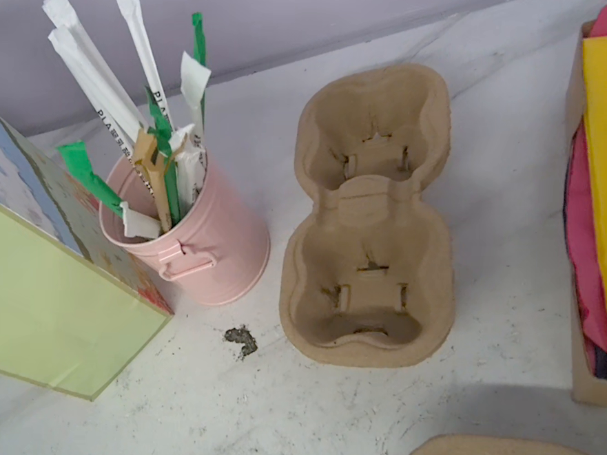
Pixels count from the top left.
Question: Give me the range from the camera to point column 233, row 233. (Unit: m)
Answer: 0.346 meters

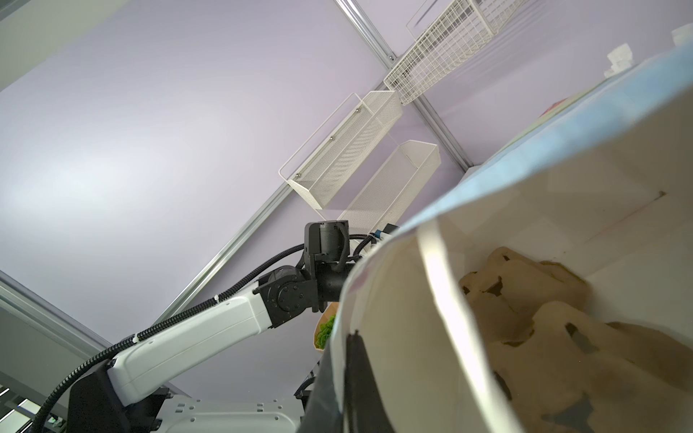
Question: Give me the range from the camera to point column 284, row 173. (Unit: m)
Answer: 0.668 meters

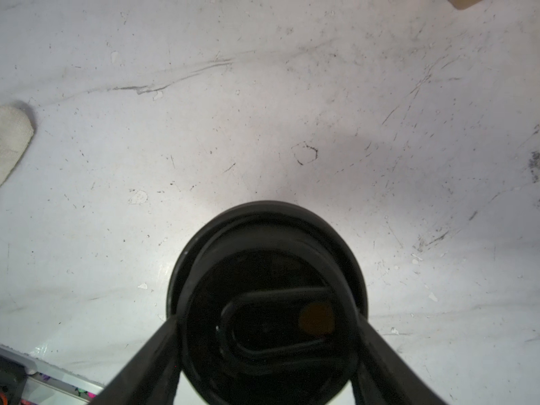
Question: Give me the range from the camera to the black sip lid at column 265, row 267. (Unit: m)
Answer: 0.089 meters

